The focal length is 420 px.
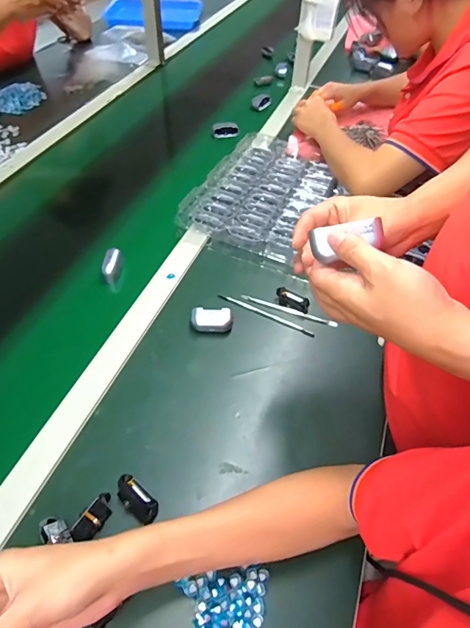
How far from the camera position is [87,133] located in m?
1.267

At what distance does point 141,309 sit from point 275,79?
3.172 feet

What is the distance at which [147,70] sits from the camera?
1.246 metres

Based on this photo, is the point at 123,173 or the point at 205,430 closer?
the point at 205,430

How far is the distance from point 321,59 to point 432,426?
1334 millimetres

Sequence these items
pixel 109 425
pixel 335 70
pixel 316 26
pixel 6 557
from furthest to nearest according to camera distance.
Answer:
pixel 335 70 > pixel 316 26 > pixel 109 425 > pixel 6 557

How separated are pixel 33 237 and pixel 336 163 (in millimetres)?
836

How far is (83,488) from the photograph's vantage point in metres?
0.463

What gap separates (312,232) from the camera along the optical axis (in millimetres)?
361

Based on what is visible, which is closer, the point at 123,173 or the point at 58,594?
the point at 58,594

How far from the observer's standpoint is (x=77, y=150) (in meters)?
1.266

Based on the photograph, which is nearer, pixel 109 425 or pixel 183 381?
pixel 109 425

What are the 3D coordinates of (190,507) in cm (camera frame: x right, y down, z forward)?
(-4.8, 21.0, 45.8)

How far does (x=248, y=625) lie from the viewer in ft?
1.284

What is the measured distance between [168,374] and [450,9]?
0.774 meters

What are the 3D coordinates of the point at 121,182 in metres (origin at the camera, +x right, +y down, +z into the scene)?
(-0.380, -0.439, 1.417)

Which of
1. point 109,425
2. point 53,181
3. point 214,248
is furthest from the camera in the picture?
point 53,181

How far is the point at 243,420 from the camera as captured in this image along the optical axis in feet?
1.768

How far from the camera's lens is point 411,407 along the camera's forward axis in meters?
0.453

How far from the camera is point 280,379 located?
1.905 feet

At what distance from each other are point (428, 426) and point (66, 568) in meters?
0.345

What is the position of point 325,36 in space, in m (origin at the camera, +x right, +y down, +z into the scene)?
(0.226, -0.692, 1.054)
